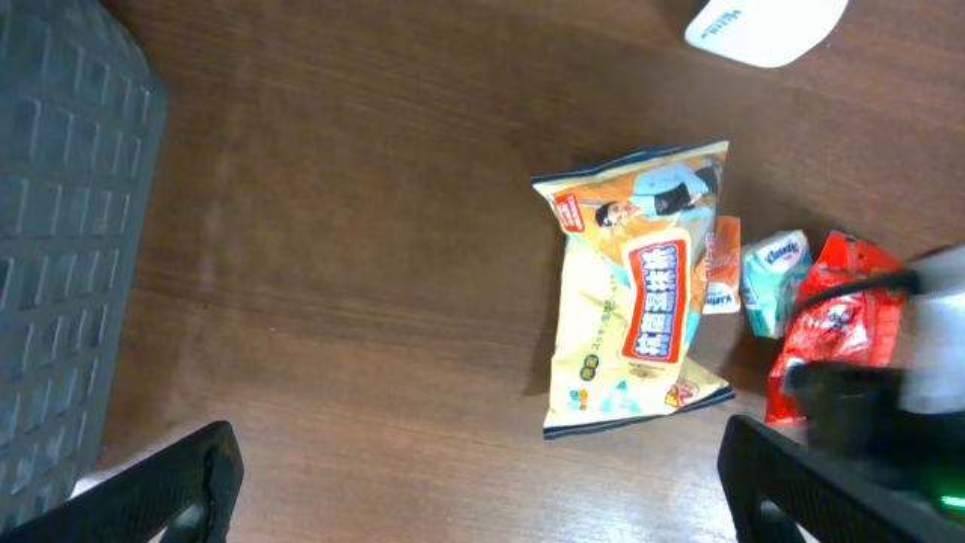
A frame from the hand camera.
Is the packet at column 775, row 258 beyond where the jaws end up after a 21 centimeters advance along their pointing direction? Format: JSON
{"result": true}
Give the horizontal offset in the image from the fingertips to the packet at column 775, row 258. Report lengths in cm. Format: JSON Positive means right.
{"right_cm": 22.4}
